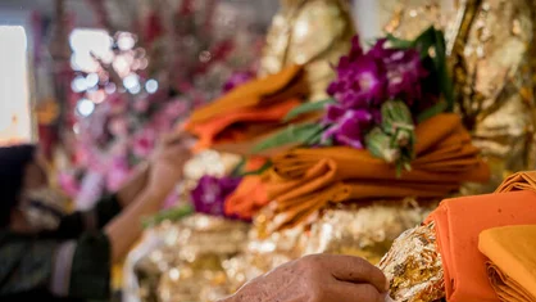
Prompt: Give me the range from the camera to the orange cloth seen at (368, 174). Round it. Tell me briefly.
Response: Roughly 1.6 meters.

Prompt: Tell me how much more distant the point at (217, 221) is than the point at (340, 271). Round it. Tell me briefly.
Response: About 1.2 meters further away.

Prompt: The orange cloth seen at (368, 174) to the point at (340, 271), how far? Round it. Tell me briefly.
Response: roughly 0.5 meters

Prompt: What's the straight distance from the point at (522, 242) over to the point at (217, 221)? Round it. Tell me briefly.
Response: Approximately 1.4 meters.

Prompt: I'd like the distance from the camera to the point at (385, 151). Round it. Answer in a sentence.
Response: It's roughly 1.6 meters from the lens.

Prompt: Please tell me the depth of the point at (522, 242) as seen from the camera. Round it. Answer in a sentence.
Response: It's about 1.1 meters away.

